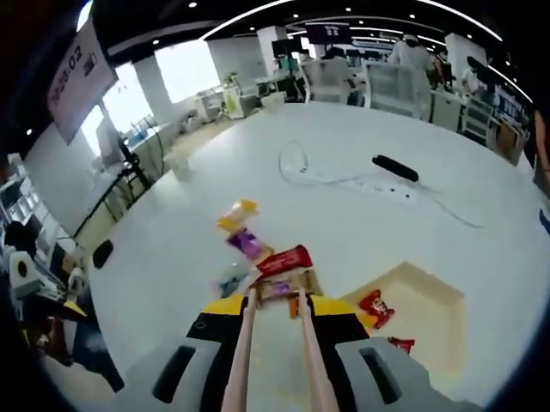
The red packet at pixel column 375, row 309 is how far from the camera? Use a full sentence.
The range from the camera to the red packet at pixel column 375, row 309 is 16.8 cm.
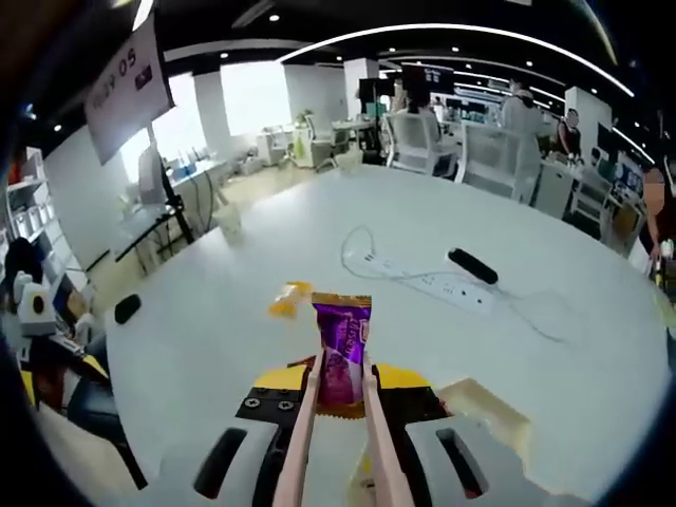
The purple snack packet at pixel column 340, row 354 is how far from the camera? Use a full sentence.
The range from the camera to the purple snack packet at pixel column 340, row 354 is 12.4 cm.
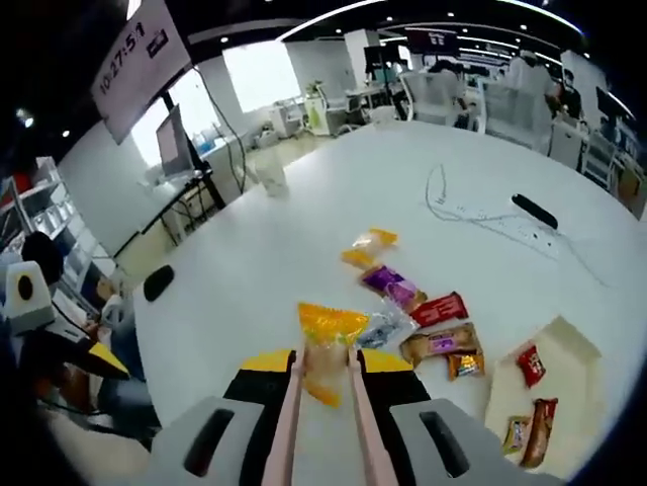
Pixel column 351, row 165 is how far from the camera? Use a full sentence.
The range from the camera to pixel column 351, row 165 is 54.0 cm.
